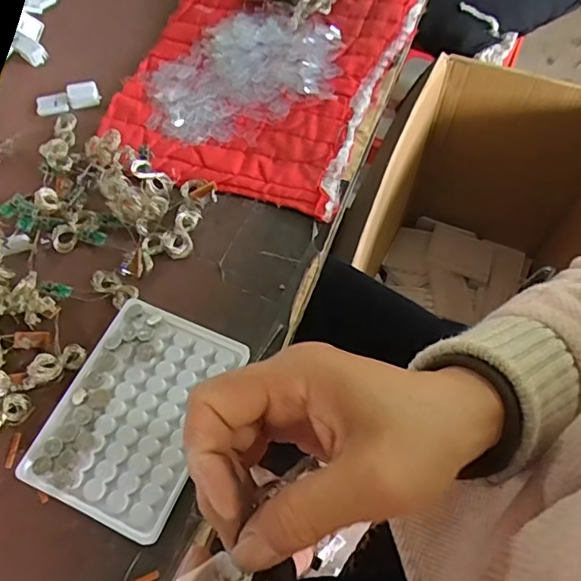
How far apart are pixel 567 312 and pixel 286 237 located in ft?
0.675

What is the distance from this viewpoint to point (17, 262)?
405mm

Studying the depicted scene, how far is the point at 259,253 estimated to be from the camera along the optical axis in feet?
1.333

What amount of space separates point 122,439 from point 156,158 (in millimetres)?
230

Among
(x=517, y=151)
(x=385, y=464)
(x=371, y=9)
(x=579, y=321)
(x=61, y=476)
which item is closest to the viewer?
(x=385, y=464)

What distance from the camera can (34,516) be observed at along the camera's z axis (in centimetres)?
32.4

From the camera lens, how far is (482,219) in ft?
3.698

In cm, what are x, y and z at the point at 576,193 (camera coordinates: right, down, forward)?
(53.1, -18.0, 98.7)

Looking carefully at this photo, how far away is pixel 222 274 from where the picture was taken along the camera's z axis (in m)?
0.399

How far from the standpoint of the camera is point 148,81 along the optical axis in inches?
19.19

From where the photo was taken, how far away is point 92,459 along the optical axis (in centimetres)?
32.3

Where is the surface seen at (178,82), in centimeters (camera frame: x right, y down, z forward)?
(-10.1, -18.9, 48.4)

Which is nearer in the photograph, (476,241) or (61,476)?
(61,476)

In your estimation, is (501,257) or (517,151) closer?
(517,151)

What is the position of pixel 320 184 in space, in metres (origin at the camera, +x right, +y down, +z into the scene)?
(0.024, -0.085, 0.429)

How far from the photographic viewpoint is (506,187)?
1.042 m

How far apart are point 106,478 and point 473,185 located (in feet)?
3.104

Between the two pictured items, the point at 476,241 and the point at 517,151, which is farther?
the point at 476,241

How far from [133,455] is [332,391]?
0.589 feet

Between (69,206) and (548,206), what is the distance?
3.020 feet

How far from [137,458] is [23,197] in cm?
22.8

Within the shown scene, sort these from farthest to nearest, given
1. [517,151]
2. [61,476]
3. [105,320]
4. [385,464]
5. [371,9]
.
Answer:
[517,151] > [371,9] > [105,320] > [61,476] > [385,464]

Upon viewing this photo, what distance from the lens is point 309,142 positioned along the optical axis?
45.6 cm
